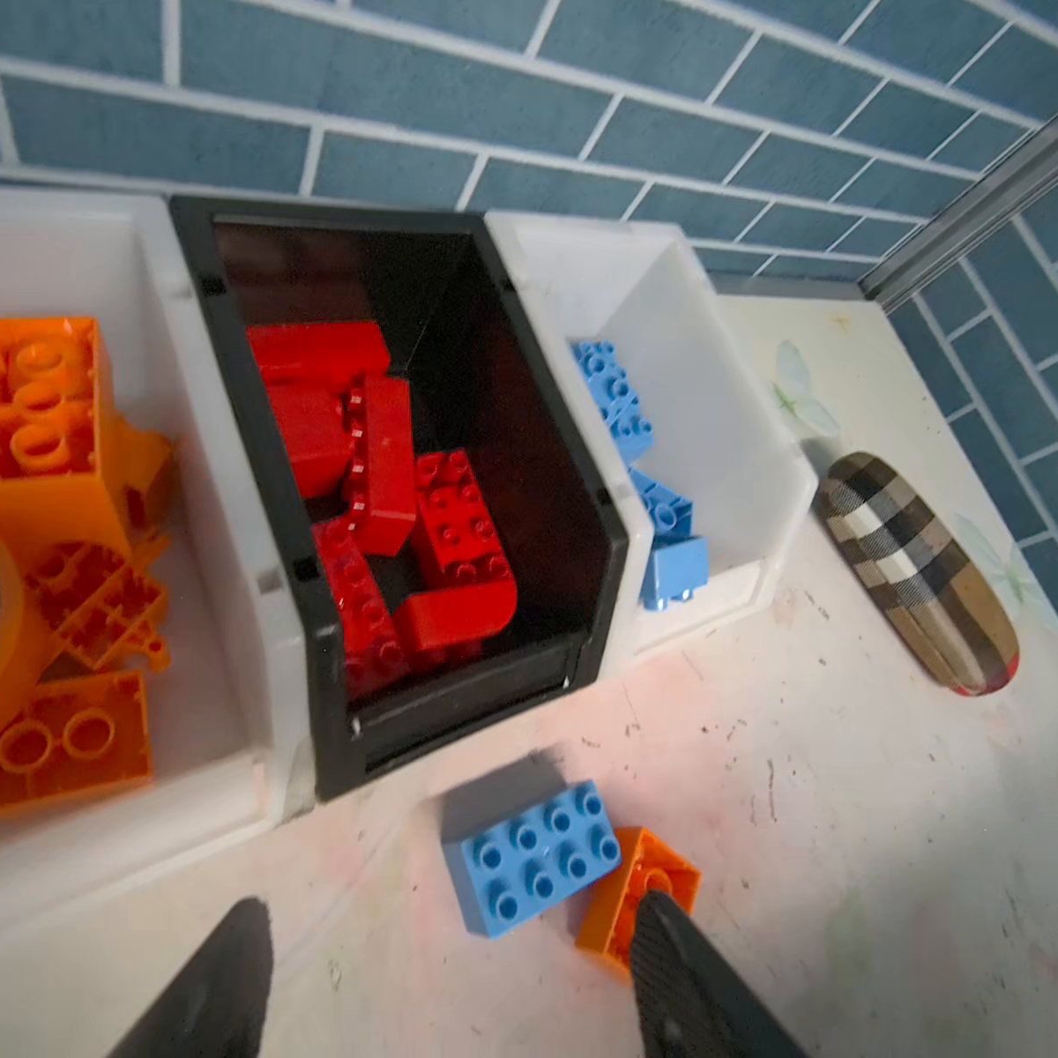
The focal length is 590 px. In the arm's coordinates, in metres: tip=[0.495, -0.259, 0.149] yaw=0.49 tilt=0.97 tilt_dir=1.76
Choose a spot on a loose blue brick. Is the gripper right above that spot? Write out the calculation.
Loose blue brick: pixel (532, 855)
Where the gripper would land: (301, 885)
Error right in the picture ≈ 0.080 m
Error up in the picture ≈ 0.008 m
Picture right, in the arm's axes = (cos(yaw), sin(yaw)) = (cos(0.49), sin(0.49)) = (0.882, 0.471)
Picture up, in the arm's axes = (-sin(yaw), cos(yaw)) = (-0.471, 0.882)
Move = error right × picture right + error up × picture up = 0.080 × (0.882, 0.471) + 0.008 × (-0.471, 0.882) = (0.067, 0.045) m
Target = tip + move = (0.495, -0.259) + (0.067, 0.045) = (0.562, -0.214) m
Length of the move = √(0.067² + 0.045²) = 0.081 m
Lined up (within 0.02 m)? 0.081 ≥ 0.02, so no
